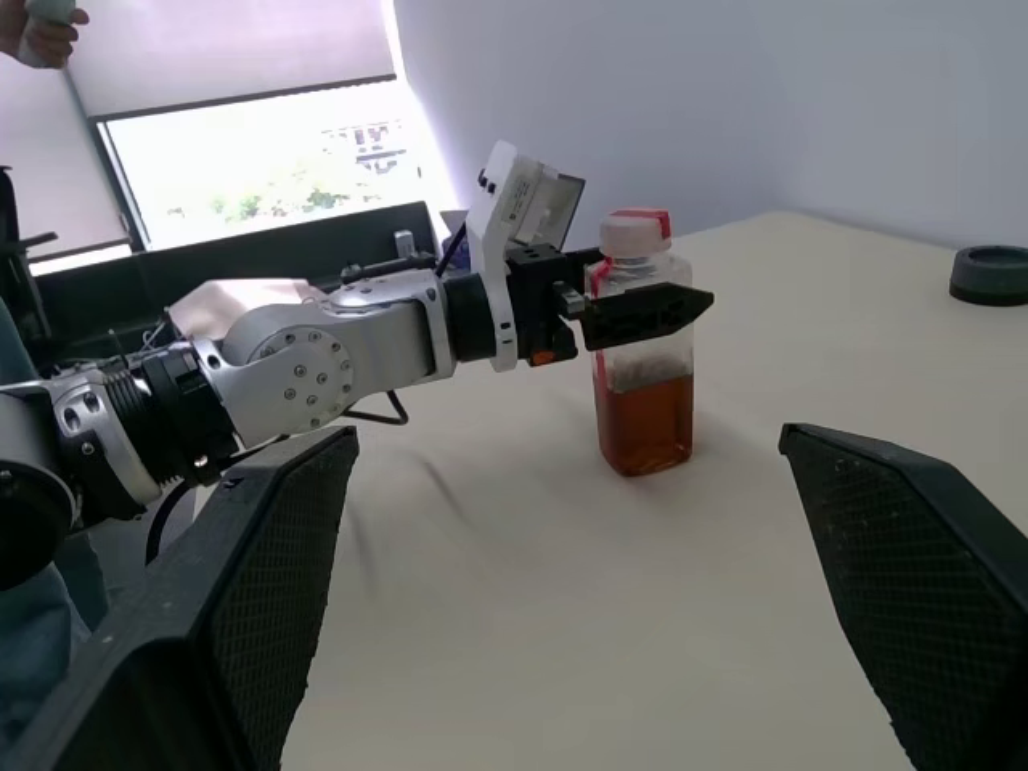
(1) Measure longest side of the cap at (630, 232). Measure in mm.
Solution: 37 mm
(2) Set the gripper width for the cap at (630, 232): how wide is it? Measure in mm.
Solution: 27 mm
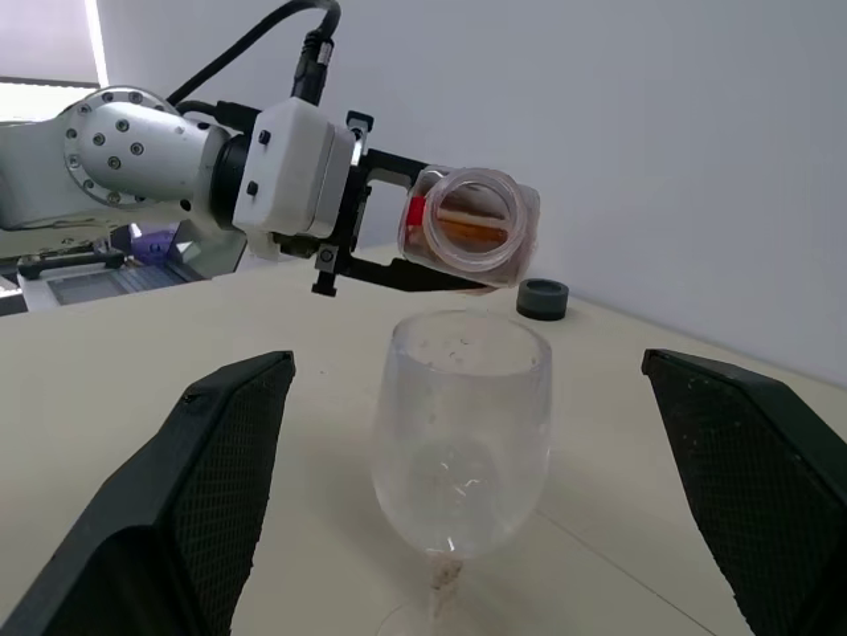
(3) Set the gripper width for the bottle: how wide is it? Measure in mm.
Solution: 56 mm
